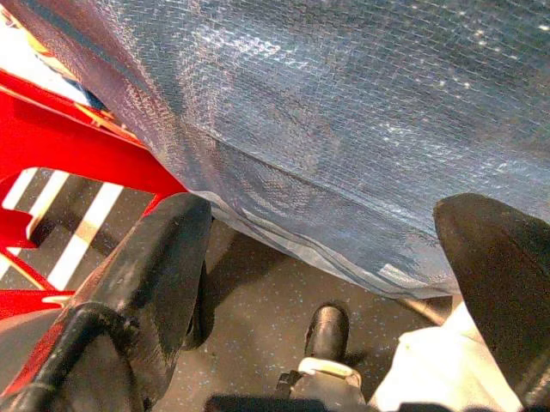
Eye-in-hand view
depth from camera for point x=87, y=266
A. 51.8 cm
B. 73.7 cm
B
depth from camera for point x=99, y=240
A. 73.9 cm
B. 141.8 cm
C. 272.1 cm
D. 38.5 cm
A
depth from camera for point x=142, y=87
A. 9.7 cm
B. 2.0 cm
C. 4.4 cm
D. 21.3 cm
D
depth from camera for point x=293, y=222
A. 16.7 cm
B. 26.9 cm
B
depth from camera for point x=304, y=231
A. 42.3 cm
B. 27.9 cm
B
depth from camera for point x=494, y=227
A. 4.9 cm
B. 3.2 cm
C. 7.6 cm
D. 2.1 cm
C
How far away does point x=47, y=228 sit from the point where this was shot?
A. 252.5 cm
B. 77.1 cm
C. 139.5 cm
D. 457.0 cm
B
